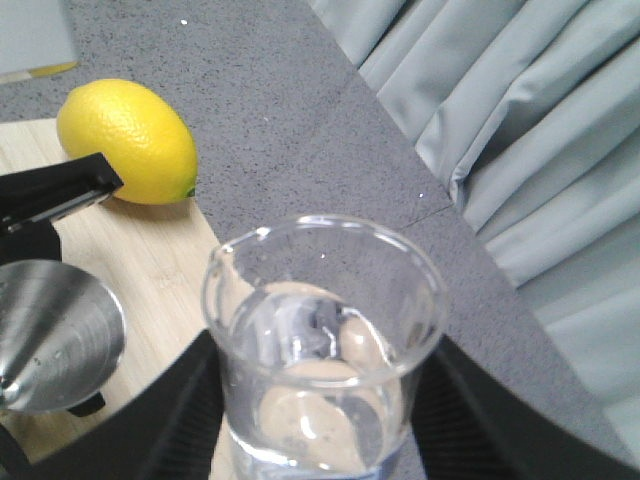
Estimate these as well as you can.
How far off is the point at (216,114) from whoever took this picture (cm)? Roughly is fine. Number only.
43

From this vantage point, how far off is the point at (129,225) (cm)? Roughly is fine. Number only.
30

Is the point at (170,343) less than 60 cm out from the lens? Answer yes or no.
Yes

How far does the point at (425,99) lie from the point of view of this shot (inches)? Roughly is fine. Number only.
23

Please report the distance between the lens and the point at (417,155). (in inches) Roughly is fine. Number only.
23

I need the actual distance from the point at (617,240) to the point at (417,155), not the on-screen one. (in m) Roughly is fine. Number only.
0.23

